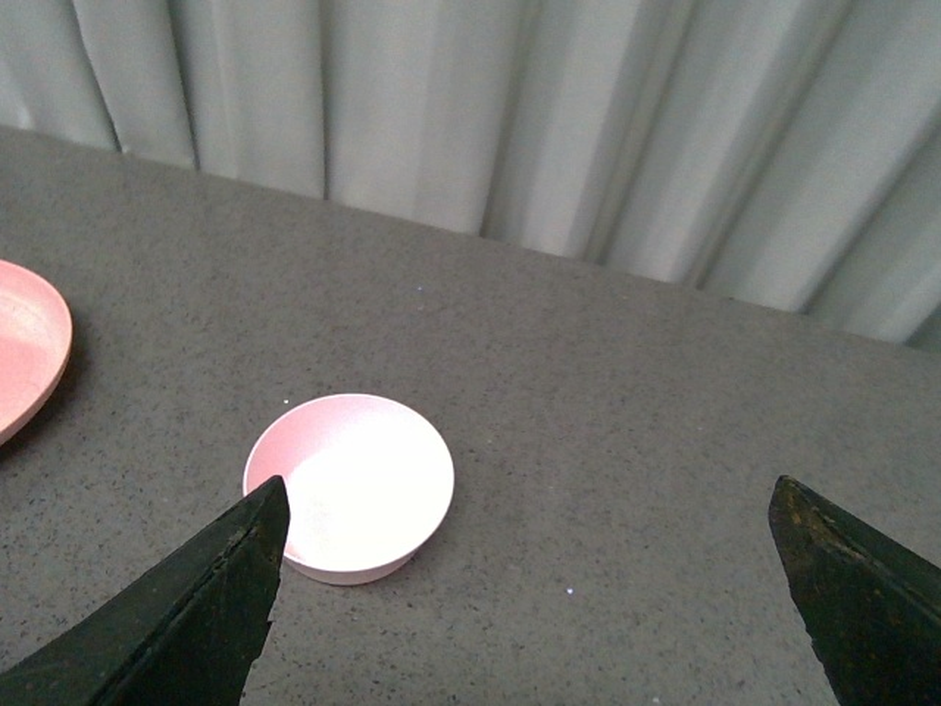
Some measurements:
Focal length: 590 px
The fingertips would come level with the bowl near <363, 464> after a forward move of twenty-four centimetres.
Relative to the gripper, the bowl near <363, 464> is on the left.
